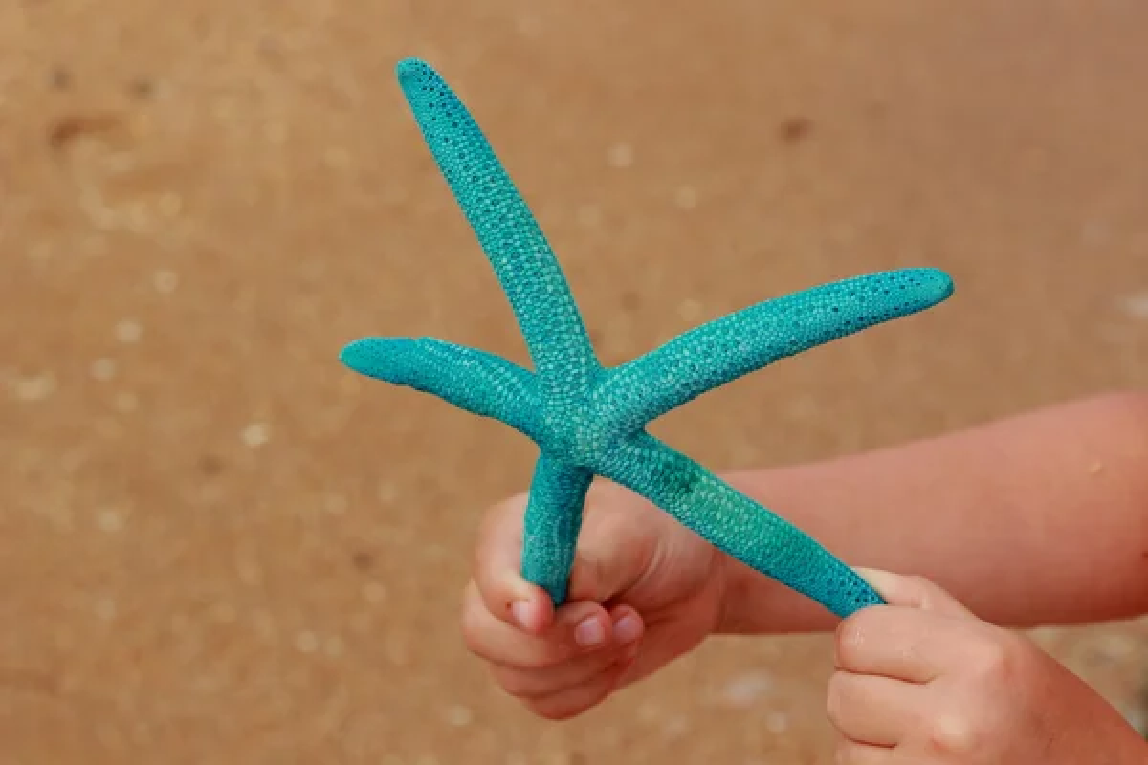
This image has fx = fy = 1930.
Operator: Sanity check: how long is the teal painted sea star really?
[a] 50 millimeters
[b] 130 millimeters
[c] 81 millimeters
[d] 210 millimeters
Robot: [d]
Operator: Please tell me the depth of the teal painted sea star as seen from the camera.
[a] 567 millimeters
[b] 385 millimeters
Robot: [a]
